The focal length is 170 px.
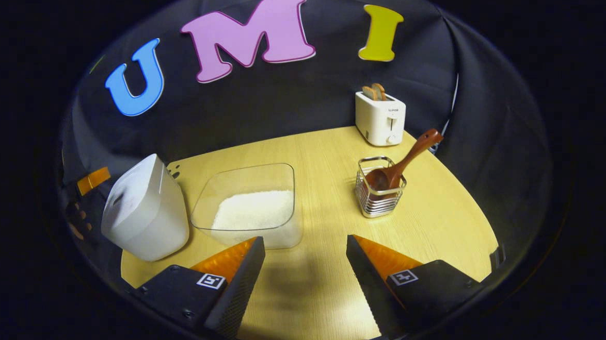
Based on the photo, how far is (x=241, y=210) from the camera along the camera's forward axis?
35.5 centimetres

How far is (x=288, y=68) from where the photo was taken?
0.418 meters

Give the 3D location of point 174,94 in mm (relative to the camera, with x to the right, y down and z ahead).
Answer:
(-432, -293, 377)

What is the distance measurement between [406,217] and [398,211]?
0.026 m

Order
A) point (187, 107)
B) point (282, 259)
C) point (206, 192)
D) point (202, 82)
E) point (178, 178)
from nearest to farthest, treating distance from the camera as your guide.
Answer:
1. point (282, 259)
2. point (206, 192)
3. point (202, 82)
4. point (187, 107)
5. point (178, 178)

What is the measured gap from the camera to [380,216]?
1.057 ft

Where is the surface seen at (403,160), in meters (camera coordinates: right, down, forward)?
(0.171, -0.017, 0.245)

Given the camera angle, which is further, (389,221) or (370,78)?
(370,78)

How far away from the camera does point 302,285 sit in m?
0.227

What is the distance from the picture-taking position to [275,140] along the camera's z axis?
658 mm

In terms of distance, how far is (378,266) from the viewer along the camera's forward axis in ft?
0.275

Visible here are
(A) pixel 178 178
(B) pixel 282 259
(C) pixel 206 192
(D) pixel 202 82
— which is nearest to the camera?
(B) pixel 282 259

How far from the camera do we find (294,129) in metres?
0.640

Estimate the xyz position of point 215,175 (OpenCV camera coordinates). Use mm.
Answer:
(-194, 15, 335)

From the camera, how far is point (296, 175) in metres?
0.480

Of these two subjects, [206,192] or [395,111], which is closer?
[206,192]

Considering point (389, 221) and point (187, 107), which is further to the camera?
point (187, 107)

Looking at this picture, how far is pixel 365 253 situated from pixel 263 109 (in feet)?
1.868

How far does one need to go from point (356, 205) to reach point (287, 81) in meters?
0.459

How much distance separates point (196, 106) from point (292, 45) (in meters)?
0.396

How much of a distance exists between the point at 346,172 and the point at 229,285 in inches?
16.84

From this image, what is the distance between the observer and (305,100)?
1.764 ft

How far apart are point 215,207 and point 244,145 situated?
0.402m
